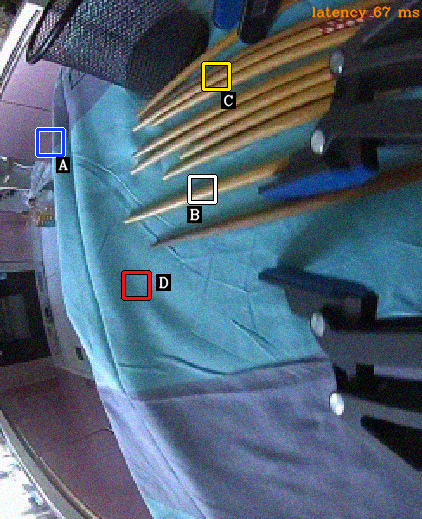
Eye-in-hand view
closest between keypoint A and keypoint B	Keypoint B
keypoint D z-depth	0.169 m
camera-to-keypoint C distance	0.123 m
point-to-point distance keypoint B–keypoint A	1.253 m
